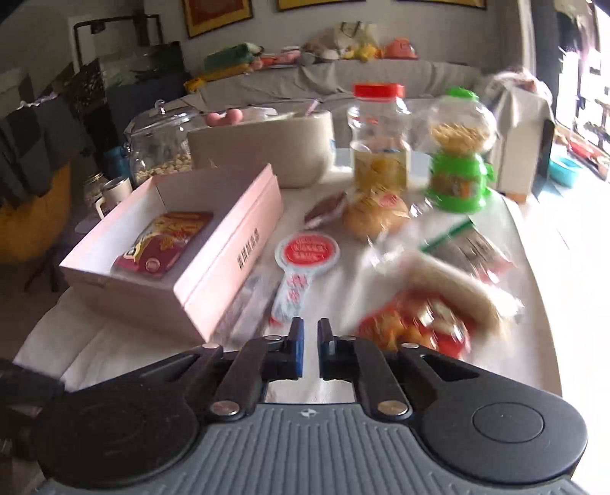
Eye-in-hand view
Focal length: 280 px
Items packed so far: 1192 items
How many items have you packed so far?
I have packed 1192 items so far.
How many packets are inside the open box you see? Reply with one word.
One
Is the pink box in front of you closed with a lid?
No, it's open.
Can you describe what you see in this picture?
Your gripper is facing a table with a white cover that holds an open pink box with a packet inside, several snack packs, clear jars and a beige tub, with a covered sofa or similar furniture behind it.
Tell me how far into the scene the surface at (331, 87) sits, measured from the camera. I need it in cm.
173.3 cm
